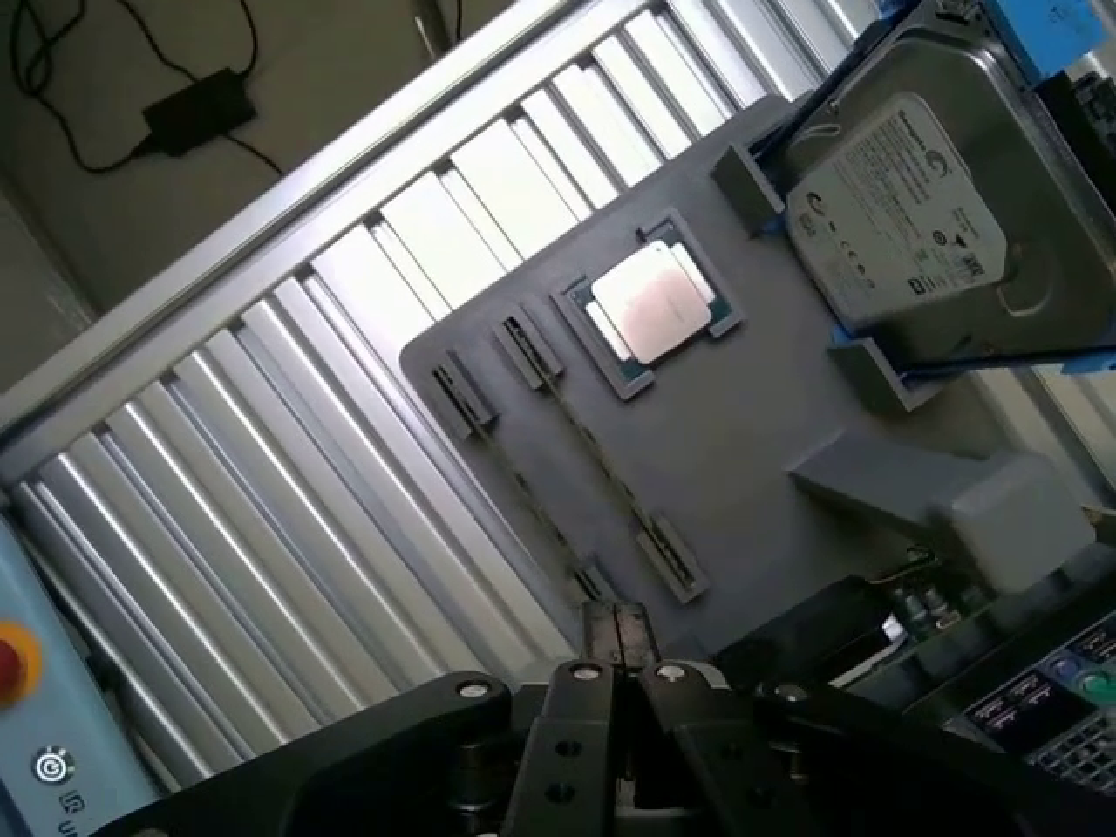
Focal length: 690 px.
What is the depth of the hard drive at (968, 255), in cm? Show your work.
Real size ≈ 9.8 cm
Edge pixels: (853, 75), (1034, 356)
Size in the image = √((1034 - 853)² + (356 - 75)²) = 334 px
Distance from the camera = focal length · real size / size in the image = 690 · 9.8 / 334 = 20.2 cm
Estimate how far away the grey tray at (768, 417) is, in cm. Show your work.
Real size ≈ 16.7 cm
Edge pixels: (523, 539), (832, 327)
Size in the image = √((832 - 523)² + (539 - 327)²) = 375 px
Distance from the camera = focal length · real size / size in the image = 690 · 16.7 / 375 = 30.7 cm
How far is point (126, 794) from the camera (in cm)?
29.0
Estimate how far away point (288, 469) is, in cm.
32.1
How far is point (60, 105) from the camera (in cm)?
117.2
